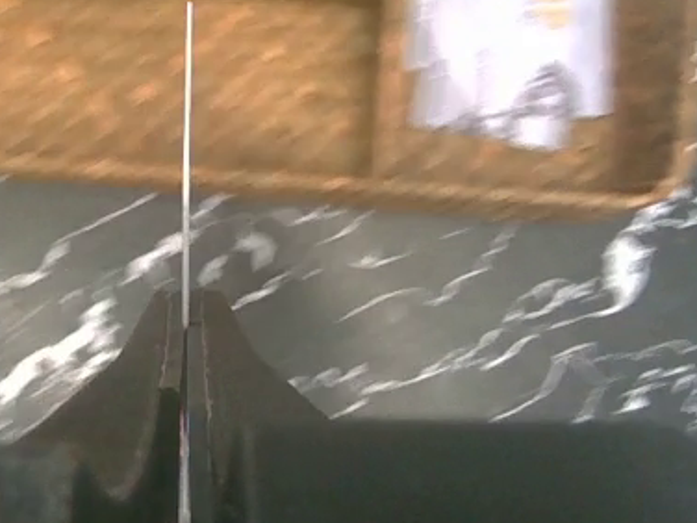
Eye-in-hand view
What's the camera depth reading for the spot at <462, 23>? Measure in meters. The depth is 0.337m.
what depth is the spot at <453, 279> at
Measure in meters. Around 0.349m.
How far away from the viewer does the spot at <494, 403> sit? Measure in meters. Around 0.352m.
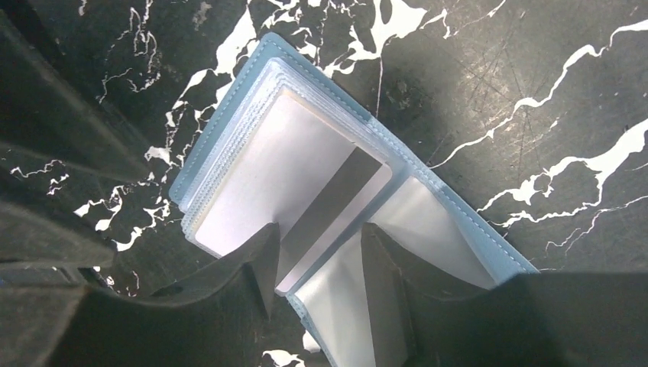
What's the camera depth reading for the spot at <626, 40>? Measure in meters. The depth is 0.114m.
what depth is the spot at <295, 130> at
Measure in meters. Around 0.132m.
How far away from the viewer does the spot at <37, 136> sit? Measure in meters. Around 0.132m.
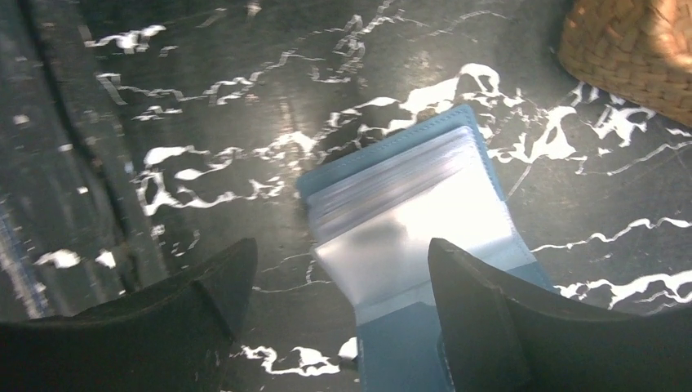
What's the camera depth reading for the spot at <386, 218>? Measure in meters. The depth is 0.179m.
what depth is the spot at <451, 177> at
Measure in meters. Around 0.173m.
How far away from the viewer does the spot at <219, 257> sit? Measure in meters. Around 0.118m.
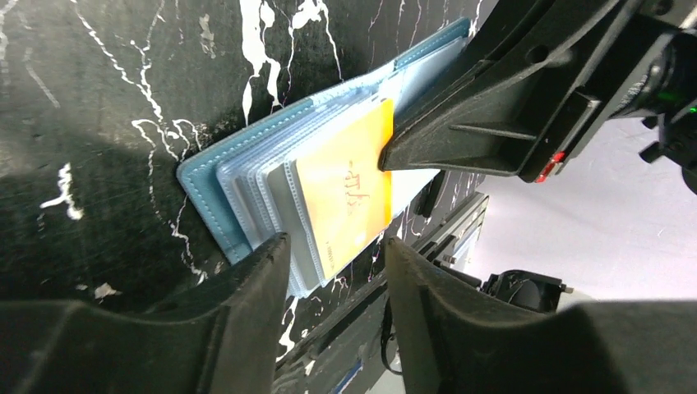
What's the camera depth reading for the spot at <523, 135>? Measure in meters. The depth is 0.176m.
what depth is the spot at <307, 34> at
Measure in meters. Around 0.156m.
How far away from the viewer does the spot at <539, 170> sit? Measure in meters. Around 0.184m.
